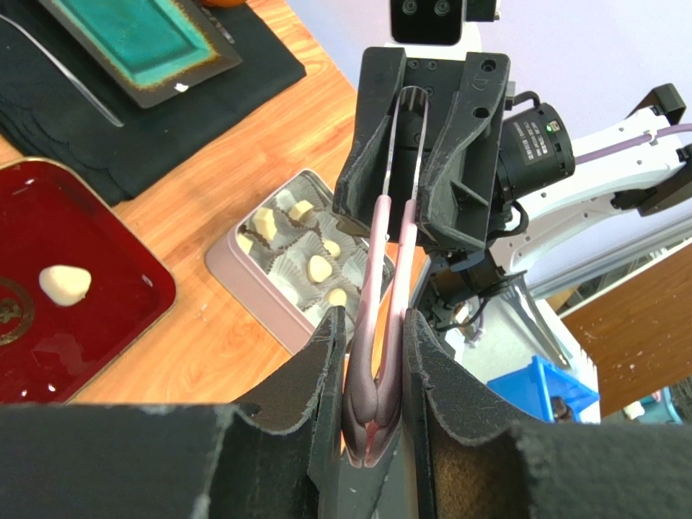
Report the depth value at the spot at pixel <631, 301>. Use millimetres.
2361
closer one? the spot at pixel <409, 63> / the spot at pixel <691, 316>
spot at pixel <409, 63>
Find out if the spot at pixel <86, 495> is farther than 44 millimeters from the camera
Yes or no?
no
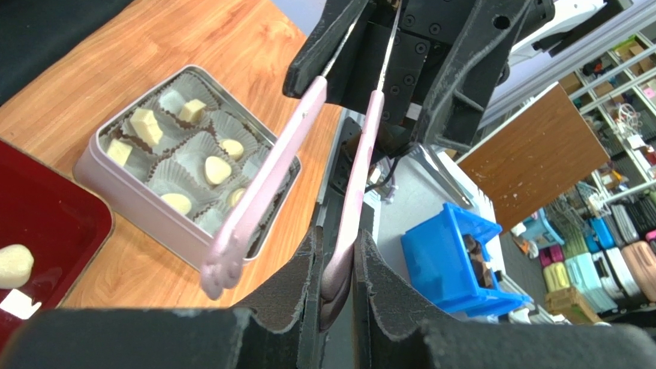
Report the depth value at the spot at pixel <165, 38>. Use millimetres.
524
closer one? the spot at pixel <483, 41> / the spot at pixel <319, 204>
spot at pixel <483, 41>
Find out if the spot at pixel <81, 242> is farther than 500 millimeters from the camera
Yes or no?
no
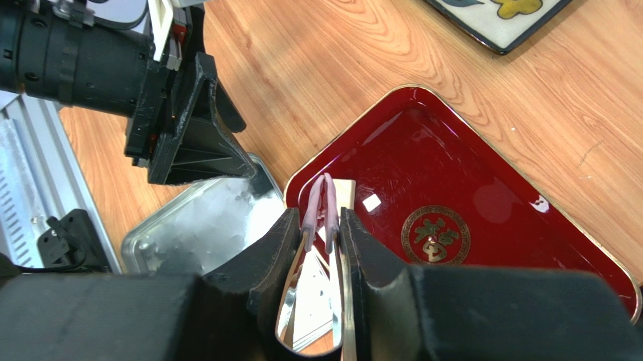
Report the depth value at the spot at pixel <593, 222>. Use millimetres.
246
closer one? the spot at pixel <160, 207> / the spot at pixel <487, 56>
spot at pixel <487, 56>
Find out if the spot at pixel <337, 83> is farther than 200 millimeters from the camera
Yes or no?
yes
